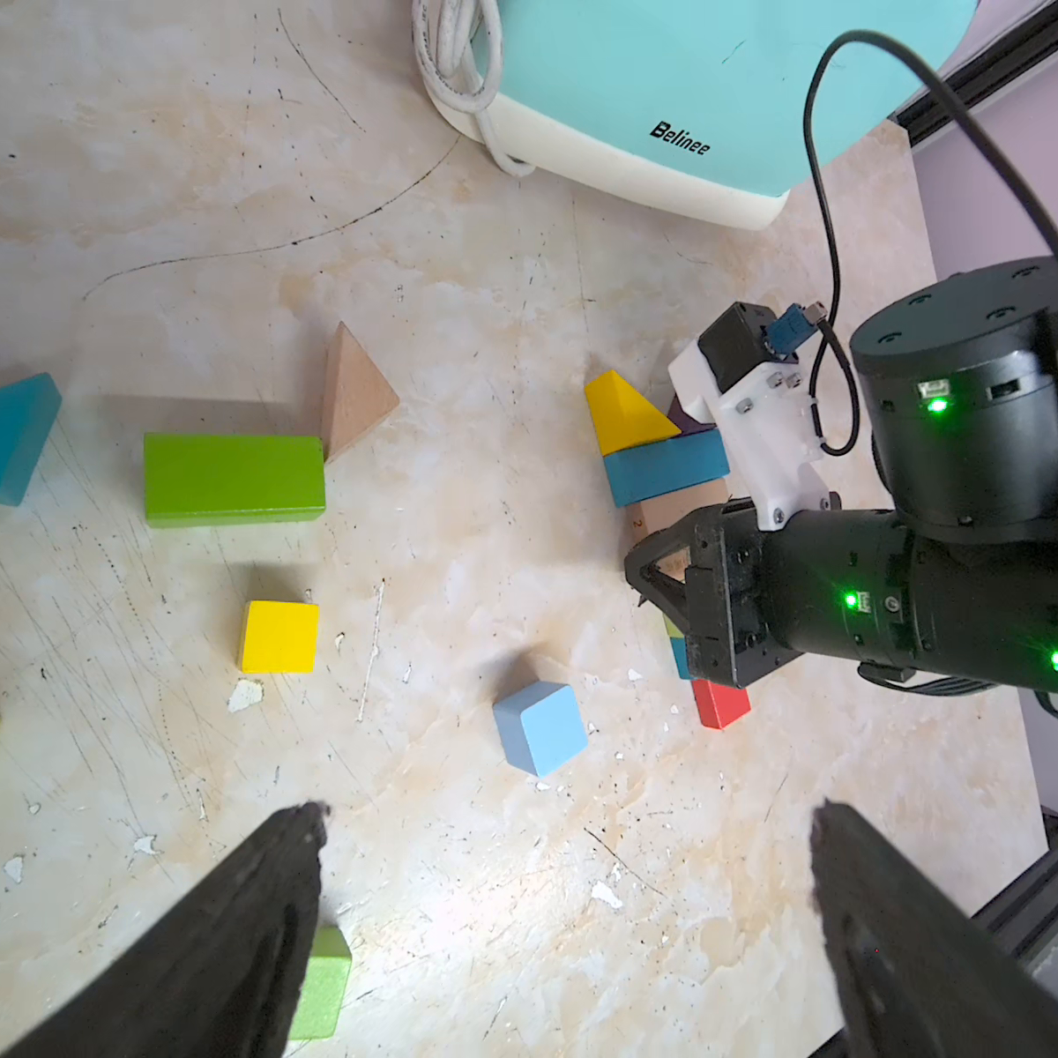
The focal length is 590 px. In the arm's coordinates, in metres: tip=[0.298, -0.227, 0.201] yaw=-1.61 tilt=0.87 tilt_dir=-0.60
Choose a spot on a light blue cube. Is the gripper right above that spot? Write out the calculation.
Light blue cube: at (540, 725)
Where the gripper would land: (322, 729)
Gap right in the picture ~ 0.089 m
Gap up in the picture ~ -0.001 m
Picture right, in the arm's axes = (cos(yaw), sin(yaw)) = (cos(-1.61), sin(-1.61)) = (-0.039, -0.999)
Picture up, in the arm's axes = (-sin(yaw), cos(yaw)) = (0.999, -0.039)
Move = gap right * picture right + gap up * picture up = 0.089 * (-0.039, -0.999) + (-0.001) * (0.999, -0.039) = (-0.004, -0.089) m
Goal = tip + move = (0.298, -0.227) + (-0.004, -0.089) = (0.294, -0.316) m
Length of the move = sqrt((-0.004)**2 + (-0.089)**2) = 0.089 m
Lined up (within 0.02 m)? 0.089 >= 0.02, so no
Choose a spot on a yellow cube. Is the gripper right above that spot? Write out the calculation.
Yellow cube: at (281, 626)
Where the gripper would land: (322, 729)
Gap right in the picture ~ -0.024 m
Gap up in the picture ~ 0.039 m
Picture right, in the arm's axes = (cos(yaw), sin(yaw)) = (cos(-1.61), sin(-1.61)) = (-0.039, -0.999)
Picture up, in the arm's axes = (-sin(yaw), cos(yaw)) = (0.999, -0.039)
Move = gap right * picture right + gap up * picture up = -0.024 * (-0.039, -0.999) + 0.039 * (0.999, -0.039) = (0.040, 0.022) m
Goal = tip + move = (0.298, -0.227) + (0.040, 0.022) = (0.338, -0.205) m
Length of the move = sqrt(0.040**2 + 0.022**2) = 0.046 m
Lined up (within 0.02 m)? 0.046 >= 0.02, so no
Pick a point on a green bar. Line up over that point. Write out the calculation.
Green bar: at (211, 479)
Where the gripper would land: (322, 729)
Gap right in the picture ~ -0.052 m
Gap up in the picture ~ 0.088 m
Picture right, in the arm's axes = (cos(yaw), sin(yaw)) = (cos(-1.61), sin(-1.61)) = (-0.039, -0.999)
Picture up, in the arm's axes = (-sin(yaw), cos(yaw)) = (0.999, -0.039)
Move = gap right * picture right + gap up * picture up = -0.052 * (-0.039, -0.999) + 0.088 * (0.999, -0.039) = (0.090, 0.049) m
Goal = tip + move = (0.298, -0.227) + (0.090, 0.049) = (0.388, -0.178) m
Length of the move = sqrt(0.090**2 + 0.049**2) = 0.102 m
Lined up already (within 0.02 m)? 0.102 >= 0.02, so no
